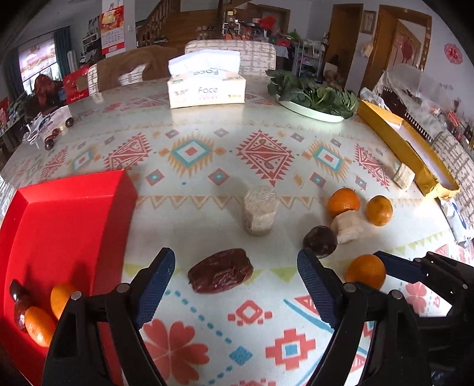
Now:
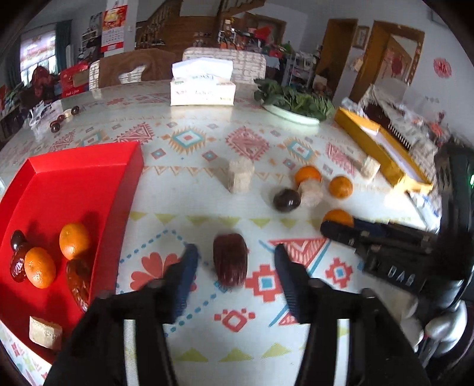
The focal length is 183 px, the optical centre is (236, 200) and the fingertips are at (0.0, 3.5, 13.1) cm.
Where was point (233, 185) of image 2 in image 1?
[252, 228]
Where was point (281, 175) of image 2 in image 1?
[310, 198]
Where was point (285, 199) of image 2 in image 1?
[318, 242]
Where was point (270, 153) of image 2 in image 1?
[294, 167]
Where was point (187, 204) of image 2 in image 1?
[192, 254]
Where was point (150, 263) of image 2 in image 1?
[154, 331]
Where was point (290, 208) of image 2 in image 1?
[325, 253]
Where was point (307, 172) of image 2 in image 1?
[343, 199]
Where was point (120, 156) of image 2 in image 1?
[107, 186]
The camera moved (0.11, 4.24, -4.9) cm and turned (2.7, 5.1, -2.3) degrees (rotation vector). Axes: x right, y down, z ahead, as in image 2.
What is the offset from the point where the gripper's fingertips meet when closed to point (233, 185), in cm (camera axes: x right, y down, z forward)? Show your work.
Same point in image 1: (252, 228)
Lens distortion: small
Without the rotation = (252, 228) rotated by (-2.7, -5.1, 2.3) degrees = (234, 237)
Disparity in y = 237 − 185 = 52 px
Pixels from centre = 237 − 200 = 37 px
Depth = (focal length × move down − pixels from centre × move ahead) / disparity = (183 × 4.24 − 37 × (-4.9)) / 52 = (775.92 − (-181.3)) / 52 = 957.22 / 52 = 18.4 cm
Right of the camera = (x − centre x) × depth / focal length = (233 − 236) × 18.4 / 183 = -0.3 cm
Down from the camera = (y − centre y) × depth / focal length = (185 − 200) × 18.4 / 183 = -1.5 cm
From the fingertips = (right, down, depth) − fingertips = (-0.3, -1.5, 18.4) − (0.0, 3.5, 13.1) = (-0.3, -5.0, 5.3) cm
If I closed now, would that point be between the fingertips? no
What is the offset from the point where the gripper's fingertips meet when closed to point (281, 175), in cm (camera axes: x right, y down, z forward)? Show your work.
Same point in image 1: (310, 198)
Lens distortion: small
Without the rotation = (310, 198) rotated by (-2.7, -5.1, 2.3) degrees = (292, 209)
Disparity in y = 209 − 175 = 34 px
Pixels from centre = 209 − 200 = 9 px
Depth = (focal length × move down − pixels from centre × move ahead) / disparity = (183 × 4.24 − 9 × (-4.9)) / 34 = (775.92 − (-44.1)) / 34 = 820.02 / 34 = 24.1 cm
Right of the camera ≈ 6.2 cm
Down from the camera ≈ -3.4 cm
From the fingertips = (right, down, depth) − fingertips = (6.2, -3.4, 24.1) − (0.0, 3.5, 13.1) = (6.2, -6.9, 11.0) cm
If I closed now, would that point be between the fingertips? no
